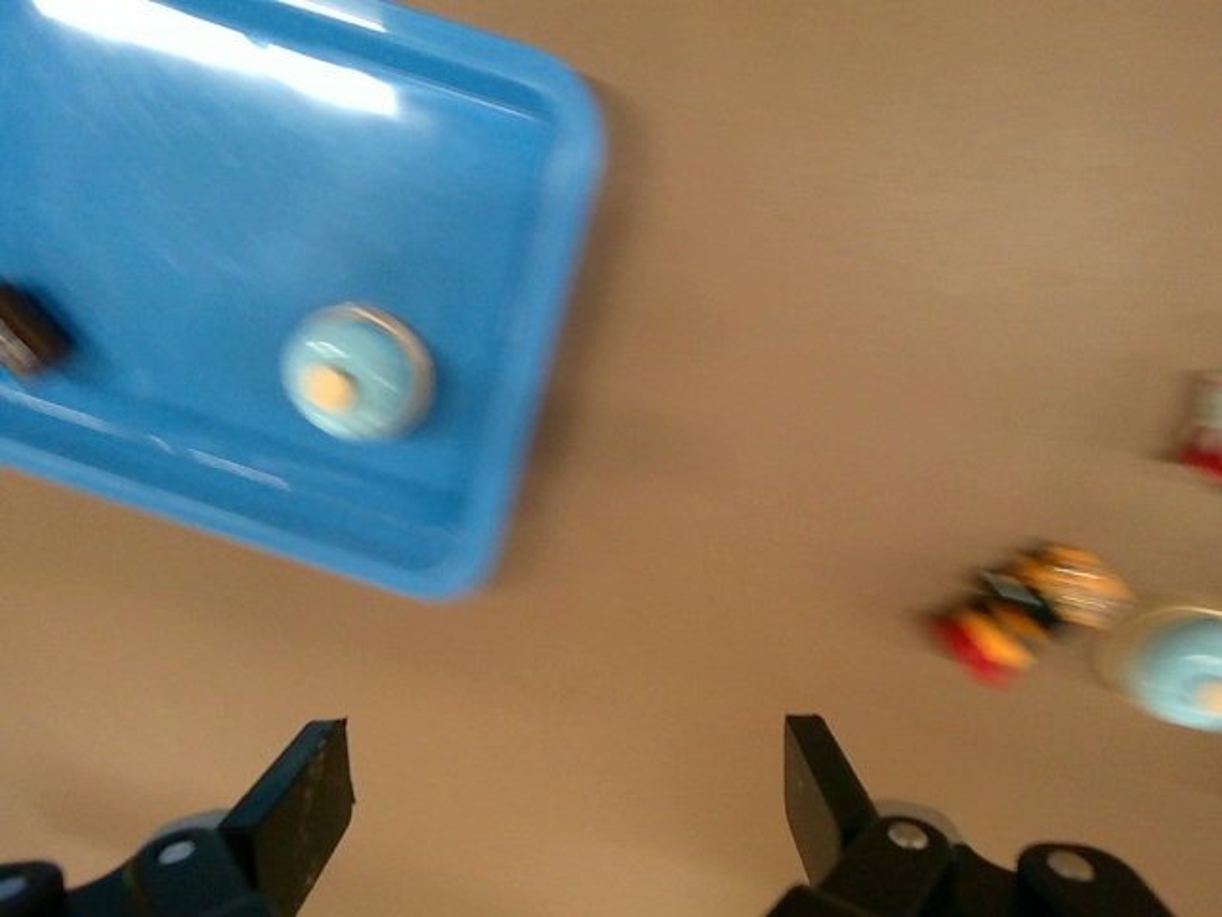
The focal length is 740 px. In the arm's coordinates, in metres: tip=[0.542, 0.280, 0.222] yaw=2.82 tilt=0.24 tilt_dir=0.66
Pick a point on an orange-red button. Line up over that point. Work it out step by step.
Orange-red button: at (1024, 610)
Where the gripper would land: (649, 441)
Offset right in the image ≈ 0.184 m
Offset up in the image ≈ -0.074 m
Image right, in the arm's axes = (cos(yaw), sin(yaw)) = (cos(2.82), sin(2.82)) = (-0.949, 0.316)
Image up, in the arm's axes = (-sin(yaw), cos(yaw)) = (-0.316, -0.949)
Move = offset right × image right + offset up × image up = 0.184 × (-0.949, 0.316) + (-0.074) × (-0.316, -0.949) = (-0.151, 0.128) m
New position = tip + move = (0.542, 0.280) + (-0.151, 0.128) = (0.391, 0.408) m
Distance to move = √((-0.151)² + 0.128²) = 0.198 m
Lined up already (within 0.02 m)? 0.198 ≥ 0.02, so no
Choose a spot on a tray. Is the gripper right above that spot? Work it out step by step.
Tray: at (554, 211)
Where the gripper would land: (649, 441)
Offset right in the image ≈ -0.037 m
Offset up in the image ≈ 0.111 m
Image right, in the arm's axes = (cos(yaw), sin(yaw)) = (cos(2.82), sin(2.82)) = (-0.949, 0.316)
Image up, in the arm's axes = (-sin(yaw), cos(yaw)) = (-0.316, -0.949)
Move = offset right × image right + offset up × image up = -0.037 × (-0.949, 0.316) + 0.111 × (-0.316, -0.949) = (0.000, -0.117) m
New position = tip + move = (0.542, 0.280) + (0.000, -0.117) = (0.542, 0.163) m
Distance to move = √(0.000² + (-0.117)²) = 0.117 m
Lined up (within 0.02 m)? 0.117 ≥ 0.02, so no
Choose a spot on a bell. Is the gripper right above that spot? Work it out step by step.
Bell: at (358, 371)
Where the gripper would land: (649, 441)
Offset right in the image ≈ -0.130 m
Offset up in the image ≈ 0.043 m
Image right, in the arm's axes = (cos(yaw), sin(yaw)) = (cos(2.82), sin(2.82)) = (-0.949, 0.316)
Image up, in the arm's axes = (-sin(yaw), cos(yaw)) = (-0.316, -0.949)
Move = offset right × image right + offset up × image up = -0.130 × (-0.949, 0.316) + 0.043 × (-0.316, -0.949) = (0.110, -0.082) m
New position = tip + move = (0.542, 0.280) + (0.110, -0.082) = (0.652, 0.198) m
Distance to move = √(0.110² + (-0.082)²) = 0.137 m
Lined up (within 0.02 m)? 0.137 ≥ 0.02, so no
